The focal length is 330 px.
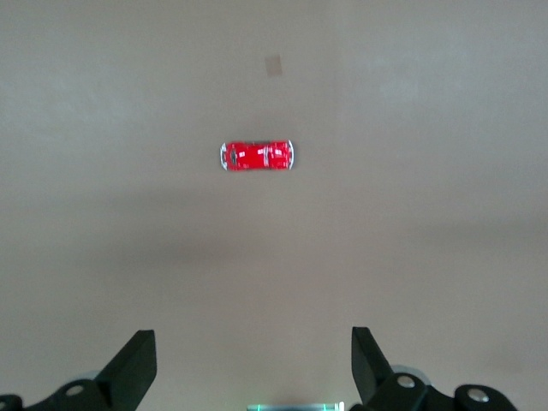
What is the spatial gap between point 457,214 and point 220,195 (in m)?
0.401

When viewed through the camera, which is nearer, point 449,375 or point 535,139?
point 535,139

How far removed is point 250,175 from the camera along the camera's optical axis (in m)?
0.553

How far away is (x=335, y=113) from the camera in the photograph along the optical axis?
52.6 cm

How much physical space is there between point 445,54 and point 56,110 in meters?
0.620

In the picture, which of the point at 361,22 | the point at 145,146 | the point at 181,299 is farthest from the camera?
the point at 181,299

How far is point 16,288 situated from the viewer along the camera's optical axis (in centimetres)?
60.9

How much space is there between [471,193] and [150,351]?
0.558 metres

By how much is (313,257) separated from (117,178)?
0.361 meters

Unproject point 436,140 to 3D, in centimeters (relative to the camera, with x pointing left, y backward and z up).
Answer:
(-25.6, -53.0, 11.0)

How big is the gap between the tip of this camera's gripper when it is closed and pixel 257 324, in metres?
0.473

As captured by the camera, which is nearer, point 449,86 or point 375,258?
point 449,86

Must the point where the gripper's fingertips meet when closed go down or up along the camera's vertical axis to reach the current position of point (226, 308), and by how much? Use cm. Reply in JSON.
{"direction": "down", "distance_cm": 12.0}

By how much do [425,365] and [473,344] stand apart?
9.5cm

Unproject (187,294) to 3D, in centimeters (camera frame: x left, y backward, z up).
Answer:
(16.1, -60.3, -15.4)

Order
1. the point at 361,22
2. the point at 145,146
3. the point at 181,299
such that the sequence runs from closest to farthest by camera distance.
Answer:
the point at 361,22 → the point at 145,146 → the point at 181,299

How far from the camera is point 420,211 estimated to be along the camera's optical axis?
1.826ft

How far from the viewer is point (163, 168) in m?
0.553

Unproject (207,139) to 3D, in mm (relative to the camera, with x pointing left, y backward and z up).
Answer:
(113, -542, 113)

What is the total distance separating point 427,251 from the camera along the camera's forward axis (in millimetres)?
572

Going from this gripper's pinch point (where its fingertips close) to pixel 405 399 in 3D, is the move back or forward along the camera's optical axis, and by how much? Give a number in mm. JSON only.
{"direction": "back", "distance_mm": 68}

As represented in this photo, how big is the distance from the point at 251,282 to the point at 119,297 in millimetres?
247

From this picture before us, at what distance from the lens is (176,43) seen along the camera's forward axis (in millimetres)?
508

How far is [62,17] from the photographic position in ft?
1.649

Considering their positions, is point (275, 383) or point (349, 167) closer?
point (349, 167)

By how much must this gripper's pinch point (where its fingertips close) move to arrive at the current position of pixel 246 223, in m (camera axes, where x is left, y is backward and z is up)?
(0.042, -0.408, 0.037)

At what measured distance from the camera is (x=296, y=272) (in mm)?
588
